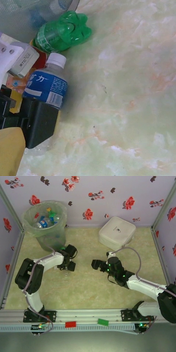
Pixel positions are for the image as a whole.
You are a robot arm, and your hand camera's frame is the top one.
(1) How wide must the gripper open to fit around the green bottle at (61, 32)?
Solution: Around 5.6 cm.
(2) Looking at this photo, what's the depth of the green bottle at (61, 32)?
Solution: Around 32.5 cm.
